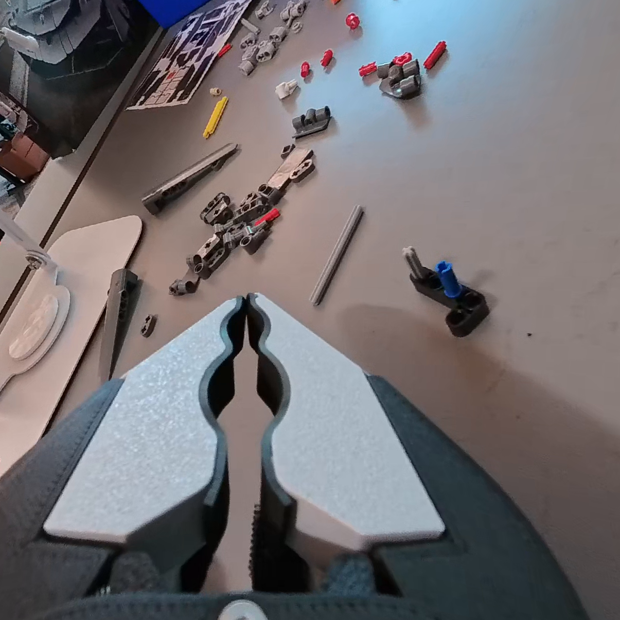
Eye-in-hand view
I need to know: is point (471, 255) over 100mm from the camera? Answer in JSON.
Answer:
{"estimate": true}
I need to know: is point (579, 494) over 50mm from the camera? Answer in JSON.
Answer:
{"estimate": true}
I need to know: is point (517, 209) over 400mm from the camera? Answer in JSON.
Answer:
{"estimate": false}
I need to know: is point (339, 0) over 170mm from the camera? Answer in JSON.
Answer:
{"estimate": true}
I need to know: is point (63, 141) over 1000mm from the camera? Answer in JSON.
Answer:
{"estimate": false}
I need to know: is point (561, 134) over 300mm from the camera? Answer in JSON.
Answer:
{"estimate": false}
